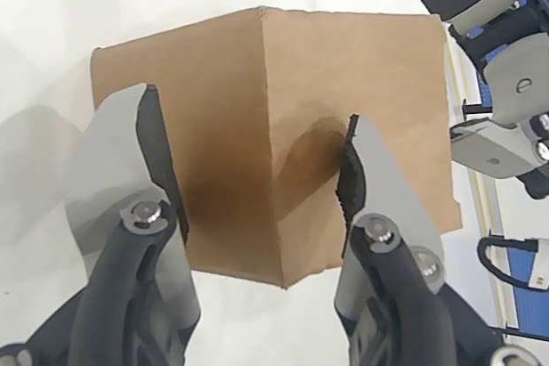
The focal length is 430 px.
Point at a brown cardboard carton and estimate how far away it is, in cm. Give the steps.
Pixel: (260, 91)
Opposite edges: (253, 9), (322, 269)
Size in pixels = √((322 - 253)² + (269 - 9)²) = 269 px
Real size ≈ 7.9 cm
Depth = focal length × real size / size in pixels = 430 × 7.9 / 269 = 12.6 cm
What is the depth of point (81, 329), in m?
0.07
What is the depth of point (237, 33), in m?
0.12
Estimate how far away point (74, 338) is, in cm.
6.9
